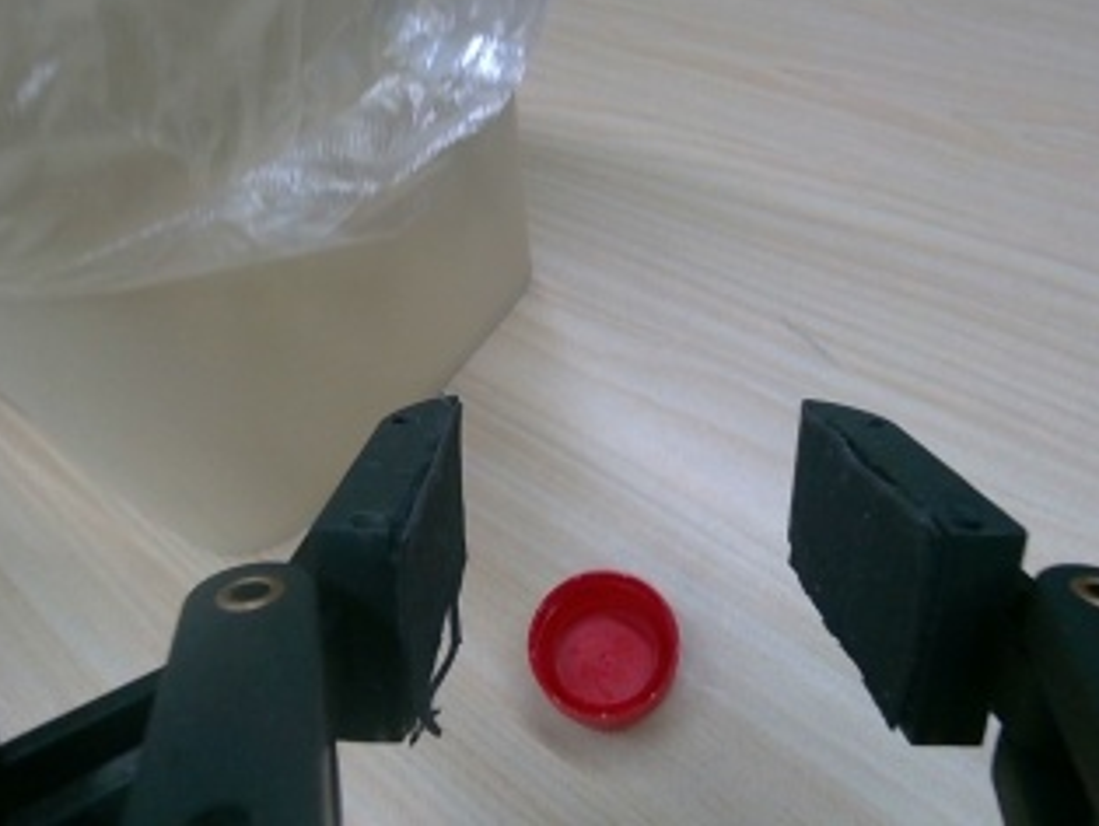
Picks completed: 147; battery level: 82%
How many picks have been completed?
147 picks
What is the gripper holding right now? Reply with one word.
Nothing
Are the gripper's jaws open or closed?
The gripper is open.
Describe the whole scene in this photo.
Two black gripper fingers reach in over a pale, wood-grained surface, with a small round red cap lying between them. At the upper left is a cream-coloured container with clear plastic draped over its rim.
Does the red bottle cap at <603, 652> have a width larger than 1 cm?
Yes
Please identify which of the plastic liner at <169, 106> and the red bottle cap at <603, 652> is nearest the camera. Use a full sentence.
Of the plastic liner at <169, 106> and the red bottle cap at <603, 652>, the lower depth value goes to the plastic liner.
